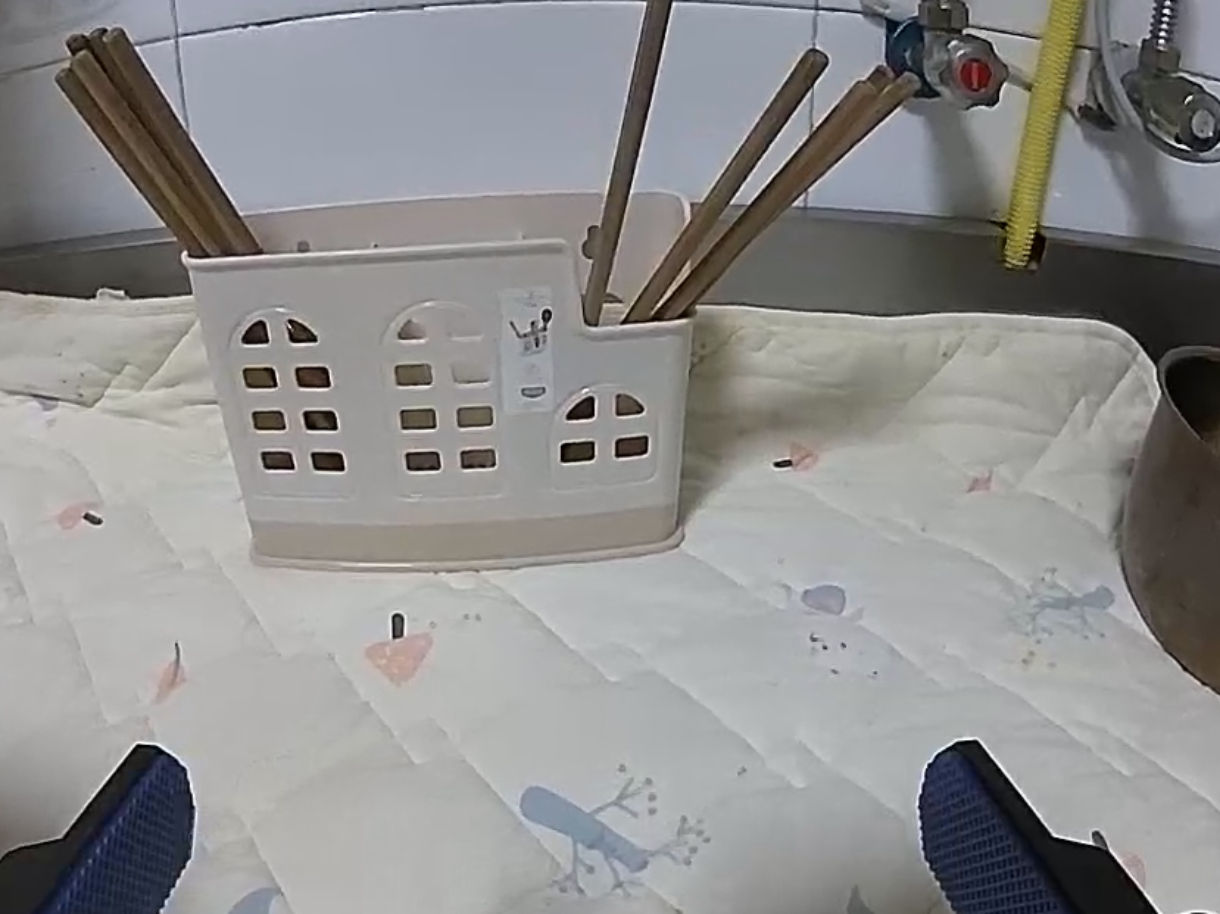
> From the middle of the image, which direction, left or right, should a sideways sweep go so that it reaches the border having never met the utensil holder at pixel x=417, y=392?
Right.
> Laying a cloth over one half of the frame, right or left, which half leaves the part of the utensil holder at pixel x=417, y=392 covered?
Left.
